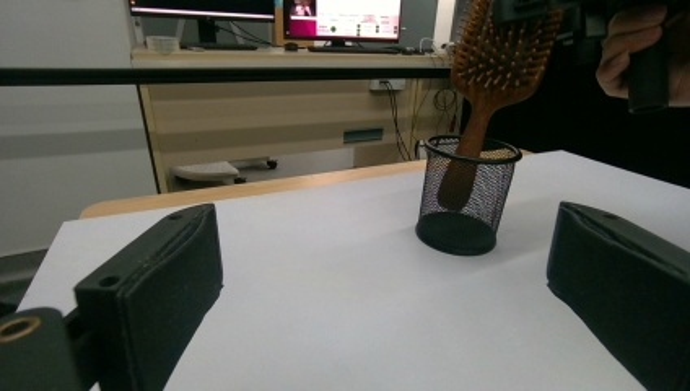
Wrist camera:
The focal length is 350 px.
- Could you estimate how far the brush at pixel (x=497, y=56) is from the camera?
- 31.6 centimeters
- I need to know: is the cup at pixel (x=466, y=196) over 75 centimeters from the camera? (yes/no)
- No
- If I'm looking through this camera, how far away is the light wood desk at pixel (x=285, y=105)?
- 144.3 centimeters
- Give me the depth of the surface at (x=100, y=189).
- 122.8 centimeters
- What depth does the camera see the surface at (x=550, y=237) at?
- 37.4 centimeters
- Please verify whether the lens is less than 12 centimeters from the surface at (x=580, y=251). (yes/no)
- Yes
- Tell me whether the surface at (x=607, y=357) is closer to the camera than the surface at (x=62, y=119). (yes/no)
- Yes
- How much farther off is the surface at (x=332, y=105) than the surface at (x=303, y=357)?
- 130.9 centimeters
